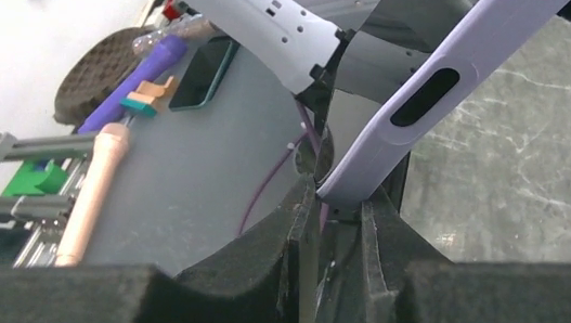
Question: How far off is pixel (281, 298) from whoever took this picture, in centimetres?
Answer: 7.4

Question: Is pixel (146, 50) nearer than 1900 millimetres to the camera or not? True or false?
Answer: true

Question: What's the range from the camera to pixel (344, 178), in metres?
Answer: 0.119

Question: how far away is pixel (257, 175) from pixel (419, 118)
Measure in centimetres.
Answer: 52.2

